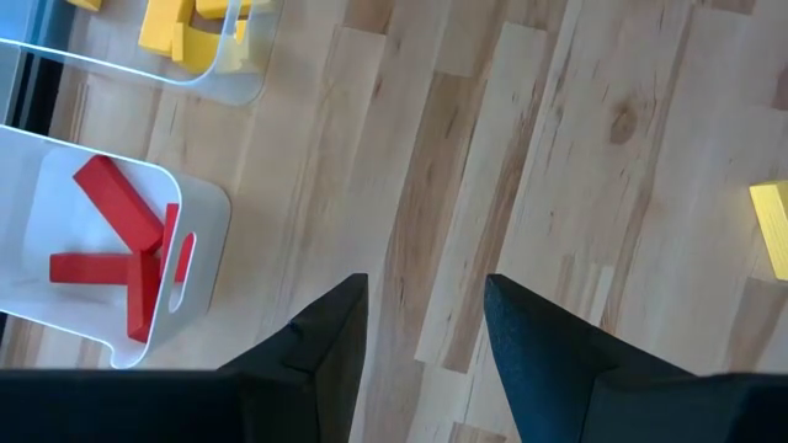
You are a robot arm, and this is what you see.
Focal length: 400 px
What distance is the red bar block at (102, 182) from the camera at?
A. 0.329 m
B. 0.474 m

A. 0.329 m

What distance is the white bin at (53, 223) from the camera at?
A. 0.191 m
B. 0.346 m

B. 0.346 m

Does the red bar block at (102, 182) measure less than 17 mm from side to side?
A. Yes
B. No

B. No

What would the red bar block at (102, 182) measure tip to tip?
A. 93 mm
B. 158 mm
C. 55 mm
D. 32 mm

A. 93 mm

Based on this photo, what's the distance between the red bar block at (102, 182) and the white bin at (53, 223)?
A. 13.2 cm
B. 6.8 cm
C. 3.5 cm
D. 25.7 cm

B. 6.8 cm

